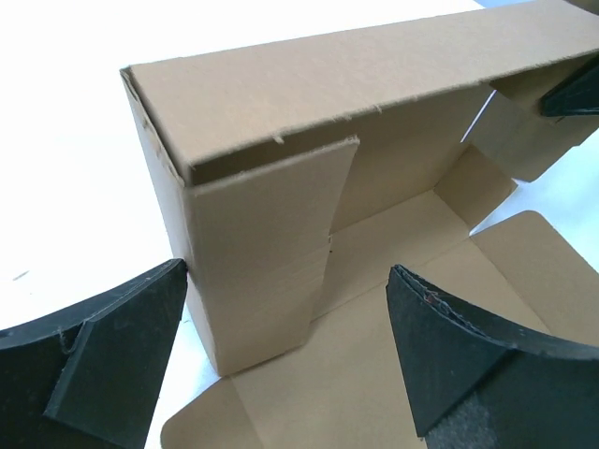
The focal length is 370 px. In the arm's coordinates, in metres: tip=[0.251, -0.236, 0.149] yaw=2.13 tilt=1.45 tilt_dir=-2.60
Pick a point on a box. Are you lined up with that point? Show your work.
Box: at (316, 163)
Spot straight below the gripper: (270, 311)
Error right in the image ≈ 0.002 m
Error up in the image ≈ 0.016 m
Image right, in the arm's axes = (cos(yaw), sin(yaw)) = (cos(2.13), sin(2.13)) = (-0.531, 0.848)
Image up, in the arm's axes = (-sin(yaw), cos(yaw)) = (-0.848, -0.531)
Move = error right × image right + error up × image up = 0.002 × (-0.531, 0.848) + 0.016 × (-0.848, -0.531) = (-0.015, -0.007) m
New position = tip + move = (0.251, -0.236) + (-0.015, -0.007) = (0.236, -0.243) m
Distance to move = √((-0.015)² + (-0.007)²) = 0.017 m
Lined up (within 0.02 m)? 0.017 < 0.02, so yes
